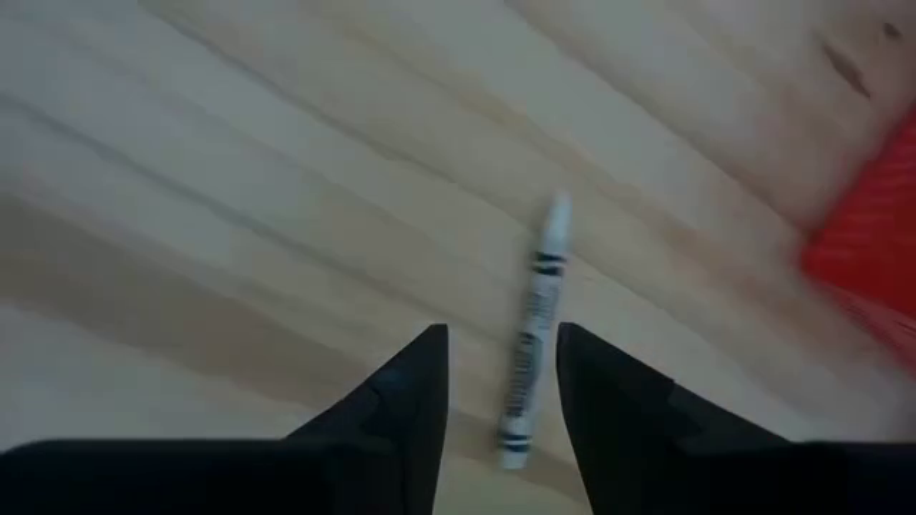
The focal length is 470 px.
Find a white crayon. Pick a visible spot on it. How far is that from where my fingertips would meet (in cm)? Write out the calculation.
Where the fingertips would meet: pixel (506, 339), depth ~ 10.9 cm
White crayon: pixel (517, 427), depth ~ 15.9 cm
Forward = object depth - fingertip depth = 15.9 - 10.9 = 5.0 cm
Right of the fingertips ~ 0.9 cm
Down from the fingertips ~ 3.9 cm
Distance = sqrt(forward**2 + right**2 + down**2) = sqrt(5.0**2 + 0.9**2 + 3.9**2) = 6.4 cm
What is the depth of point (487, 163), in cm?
14.0
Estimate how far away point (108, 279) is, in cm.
12.7
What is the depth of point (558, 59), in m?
0.14
